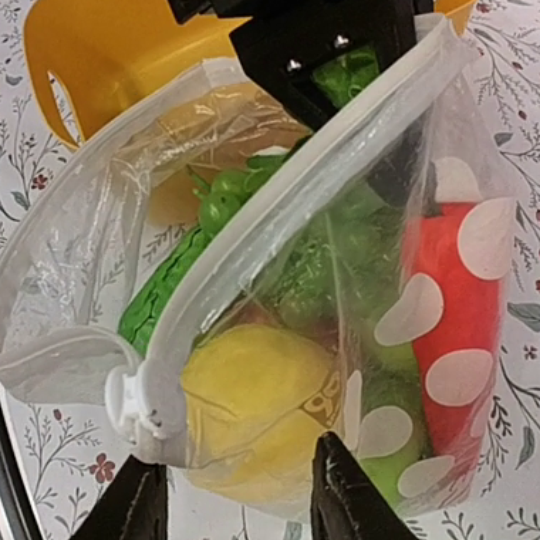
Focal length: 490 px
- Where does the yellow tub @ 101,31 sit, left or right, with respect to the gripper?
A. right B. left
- B
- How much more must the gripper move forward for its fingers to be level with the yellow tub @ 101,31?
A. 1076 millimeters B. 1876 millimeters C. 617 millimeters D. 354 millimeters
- D
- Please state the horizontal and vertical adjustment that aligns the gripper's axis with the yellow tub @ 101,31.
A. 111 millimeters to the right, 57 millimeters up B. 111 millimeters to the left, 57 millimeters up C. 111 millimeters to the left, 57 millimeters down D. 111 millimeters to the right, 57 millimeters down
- B
